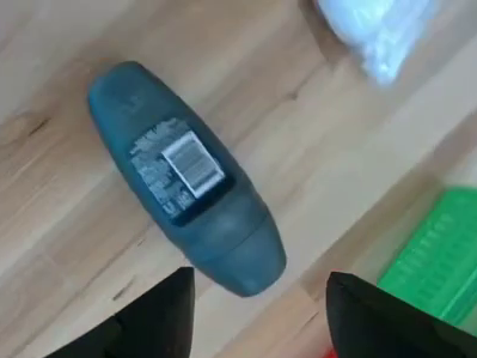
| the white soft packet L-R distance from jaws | Right: 61 mm |
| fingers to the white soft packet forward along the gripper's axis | 102 mm |
